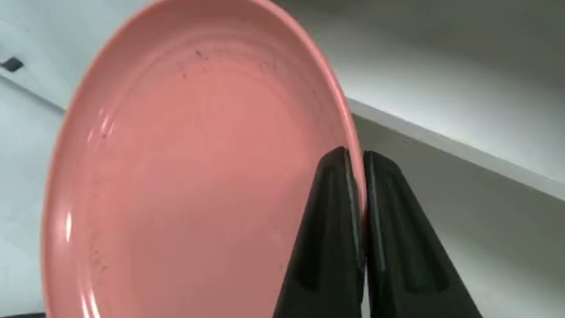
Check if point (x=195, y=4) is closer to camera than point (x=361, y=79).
Yes.
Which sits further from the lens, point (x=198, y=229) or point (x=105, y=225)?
point (x=105, y=225)
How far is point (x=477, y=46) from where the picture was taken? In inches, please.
14.2
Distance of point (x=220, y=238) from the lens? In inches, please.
6.8
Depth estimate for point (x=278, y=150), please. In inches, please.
6.3
